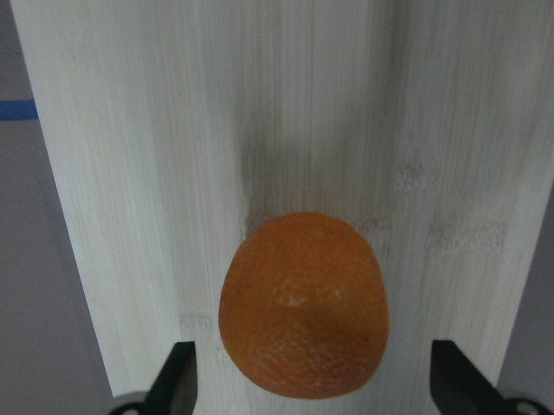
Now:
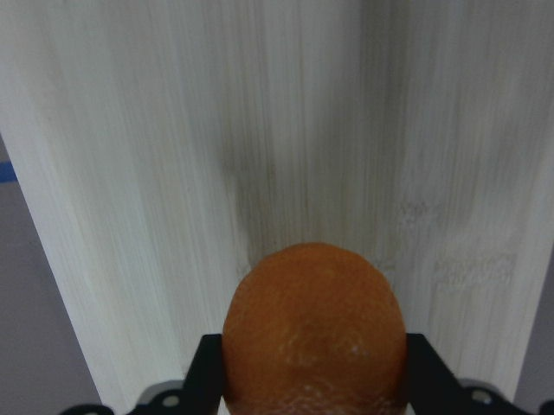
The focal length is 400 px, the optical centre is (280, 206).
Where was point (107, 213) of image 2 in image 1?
[120, 155]
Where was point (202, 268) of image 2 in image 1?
[207, 216]
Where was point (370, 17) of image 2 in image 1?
out of view
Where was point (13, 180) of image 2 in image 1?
[33, 117]
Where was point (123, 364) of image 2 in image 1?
[123, 308]
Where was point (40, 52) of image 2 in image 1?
out of view
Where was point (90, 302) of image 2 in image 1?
[97, 243]
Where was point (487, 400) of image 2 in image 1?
on the gripper
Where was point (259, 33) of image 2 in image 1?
out of view
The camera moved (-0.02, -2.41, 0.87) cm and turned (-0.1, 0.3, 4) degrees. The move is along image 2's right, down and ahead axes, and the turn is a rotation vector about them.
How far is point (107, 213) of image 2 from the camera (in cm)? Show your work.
Match in image 1: (120, 155)
Lens distortion: small
Corrected for the turn = (120, 155) rotated by (0.1, -0.3, -4) degrees = (114, 166)
Disparity in y = 166 − 213 = -47 px
Pixels from centre = 166 − 206 = -40 px
Depth = (focal length × move down − pixels from centre × move ahead) / disparity = (400 × (-2.41) − (-40) × 0.87) / (-47) = (-964 − (-34.8)) / (-47) = -929.2 / (-47) = 19.8 cm
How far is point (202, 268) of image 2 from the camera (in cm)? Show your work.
Match in image 1: (207, 216)
Lens distortion: small
Corrected for the turn = (207, 216) rotated by (0.1, -0.3, -4) degrees = (206, 220)
Disparity in y = 220 − 268 = -48 px
Pixels from centre = 220 − 206 = 14 px
Depth = (focal length × move down − pixels from centre × move ahead) / disparity = (400 × (-2.41) − 14 × 0.87) / (-48) = (-964 − 12.18) / (-48) = -976.18 / (-48) = 20.3 cm
